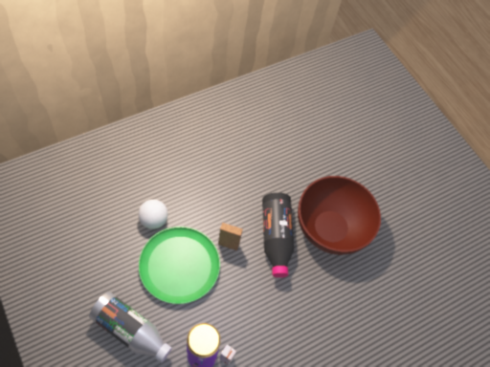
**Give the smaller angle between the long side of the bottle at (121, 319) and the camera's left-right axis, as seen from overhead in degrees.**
~34°

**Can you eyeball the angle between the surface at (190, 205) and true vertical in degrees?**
~90°

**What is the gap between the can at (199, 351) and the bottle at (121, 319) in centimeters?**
~3cm

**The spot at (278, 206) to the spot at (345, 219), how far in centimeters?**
~16cm

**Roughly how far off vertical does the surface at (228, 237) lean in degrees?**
~0°

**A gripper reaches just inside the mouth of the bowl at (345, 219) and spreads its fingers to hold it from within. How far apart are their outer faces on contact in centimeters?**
~15cm

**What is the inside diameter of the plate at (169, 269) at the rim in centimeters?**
~15cm

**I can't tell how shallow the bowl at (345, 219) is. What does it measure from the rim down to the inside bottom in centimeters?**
~7cm

